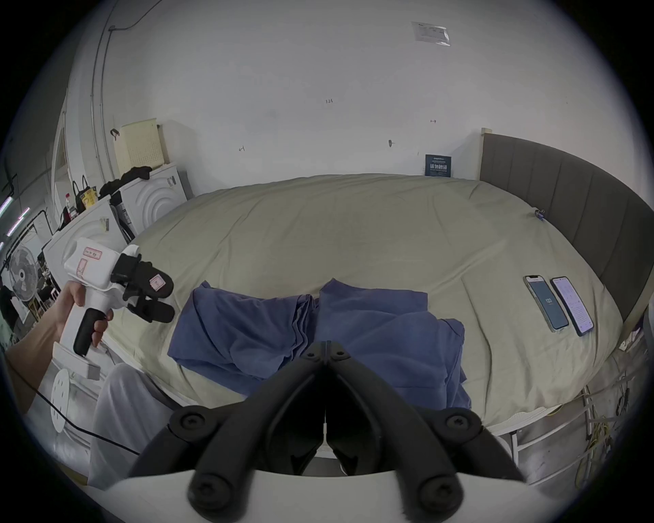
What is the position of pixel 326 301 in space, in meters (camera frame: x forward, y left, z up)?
(0.265, 0.001, -0.055)

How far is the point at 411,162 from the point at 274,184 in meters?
0.85

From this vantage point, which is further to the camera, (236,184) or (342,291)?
(236,184)

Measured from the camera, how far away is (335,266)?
1.230ft

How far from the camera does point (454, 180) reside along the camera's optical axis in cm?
82.4

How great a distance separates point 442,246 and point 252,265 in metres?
0.43

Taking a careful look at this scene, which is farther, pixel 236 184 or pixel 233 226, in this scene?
pixel 236 184

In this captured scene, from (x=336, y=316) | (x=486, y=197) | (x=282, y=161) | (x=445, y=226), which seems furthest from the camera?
(x=282, y=161)

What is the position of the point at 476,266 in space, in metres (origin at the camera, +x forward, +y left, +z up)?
(0.323, -0.307, -0.010)

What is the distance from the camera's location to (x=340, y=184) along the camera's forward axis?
2.785 feet

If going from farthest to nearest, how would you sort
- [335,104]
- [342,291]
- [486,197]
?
[335,104], [486,197], [342,291]

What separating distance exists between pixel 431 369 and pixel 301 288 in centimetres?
24.4

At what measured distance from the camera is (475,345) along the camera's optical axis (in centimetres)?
20.4

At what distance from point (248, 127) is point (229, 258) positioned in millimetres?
1109

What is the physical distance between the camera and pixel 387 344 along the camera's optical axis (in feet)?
0.60

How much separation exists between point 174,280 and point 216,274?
14.4 cm

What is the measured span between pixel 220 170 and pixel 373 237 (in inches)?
54.70

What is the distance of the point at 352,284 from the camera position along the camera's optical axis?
1.089 ft

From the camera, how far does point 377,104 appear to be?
85.1 centimetres

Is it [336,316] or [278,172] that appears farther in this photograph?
[278,172]

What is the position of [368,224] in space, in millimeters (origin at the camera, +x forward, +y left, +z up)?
(493, -107, 96)

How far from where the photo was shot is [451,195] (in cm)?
63.3

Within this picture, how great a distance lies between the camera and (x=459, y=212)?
504mm
